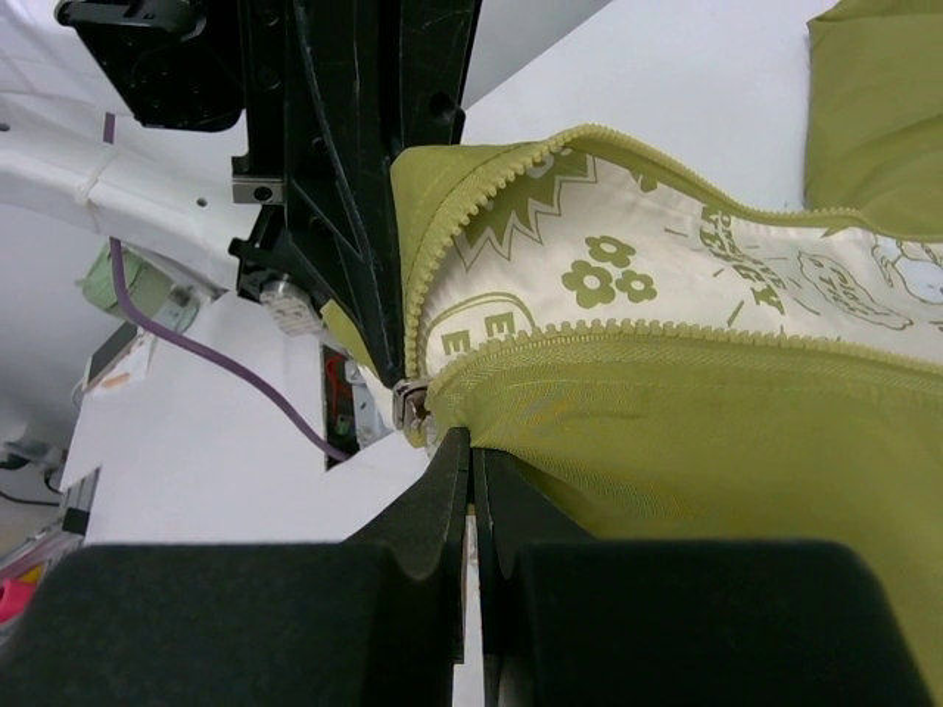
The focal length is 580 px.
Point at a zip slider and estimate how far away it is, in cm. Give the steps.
Position in the image: (410, 411)
Opposite edges: (411, 380), (411, 429)
Apparent span = 429 - 380 = 49 px
Real span ≈ 1.3 cm
Distance = focal length × real span / apparent span = 580 × 1.3 / 49 = 15.4 cm
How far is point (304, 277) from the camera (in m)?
0.417
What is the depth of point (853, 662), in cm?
3.0
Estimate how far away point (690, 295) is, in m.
0.143
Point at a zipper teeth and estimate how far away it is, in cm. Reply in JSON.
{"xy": [581, 332], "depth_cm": 12.9}
